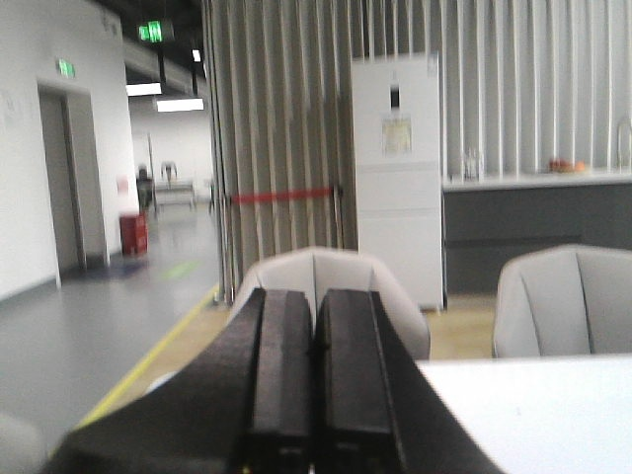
> From the camera, how far is the point at (565, 328)?
about 111.0 cm
> the point at (461, 437) or the point at (337, 283) nearer to camera
the point at (461, 437)
> Need depth of the point at (610, 372) from the camera.
about 86.9 cm
> Depth reading at the point at (357, 274)?
about 124.7 cm
